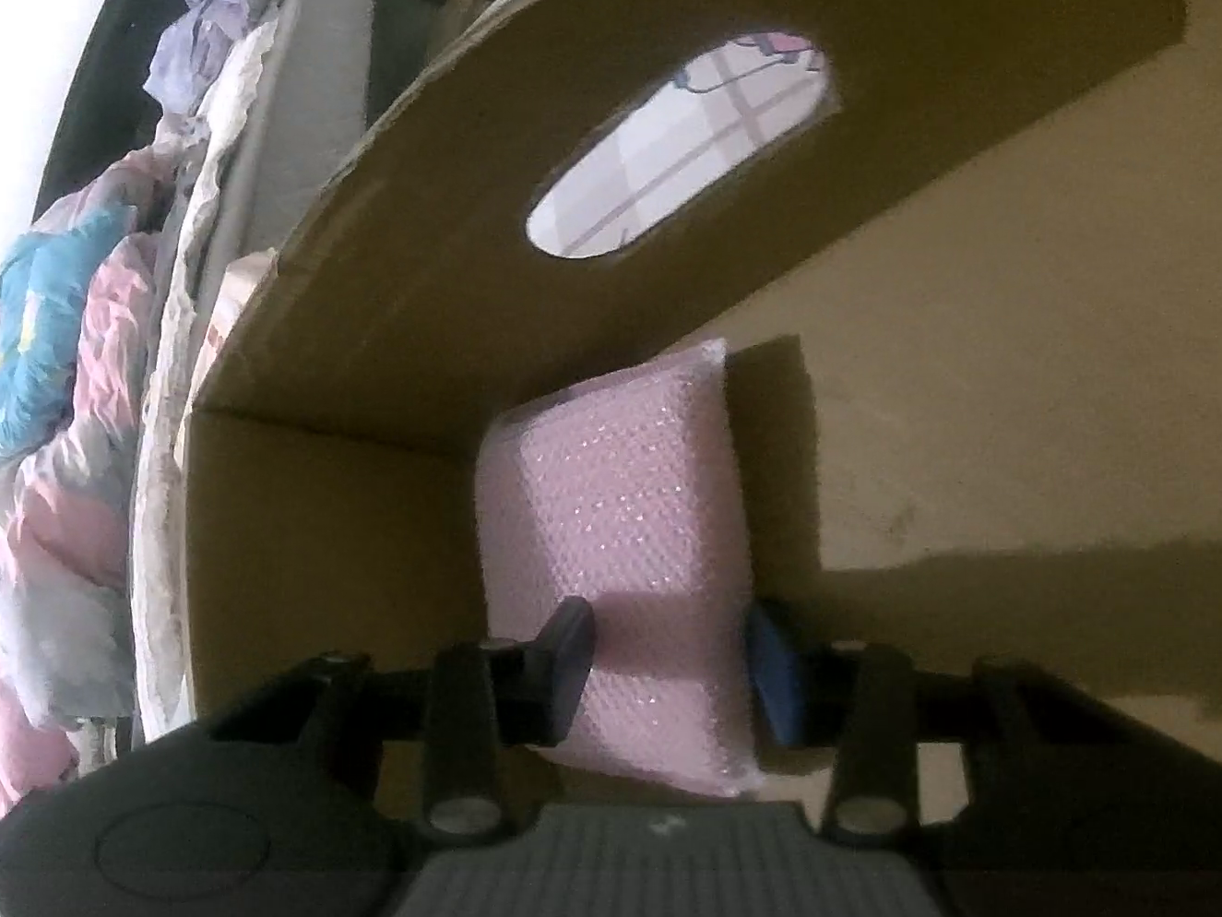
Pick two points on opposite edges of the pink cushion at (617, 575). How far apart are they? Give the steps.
True span ≈ 9.0 cm
Endpoints: (594, 380), (641, 777)
Span in pixels = √((641 − 594)² + (777 − 380)²) = 400 px
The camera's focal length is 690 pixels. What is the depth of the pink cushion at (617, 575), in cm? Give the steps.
Distance = focal length × true span ÷ span in pixels = 690 × 9.0 ÷ 400 = 15.5 cm
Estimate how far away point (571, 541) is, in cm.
15.1
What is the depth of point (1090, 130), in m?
0.122
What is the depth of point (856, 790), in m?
0.062
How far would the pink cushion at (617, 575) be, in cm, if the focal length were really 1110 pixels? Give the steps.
Distance = focal length × true span ÷ span in pixels = 1110 × 9.0 ÷ 400 = 25.0 cm
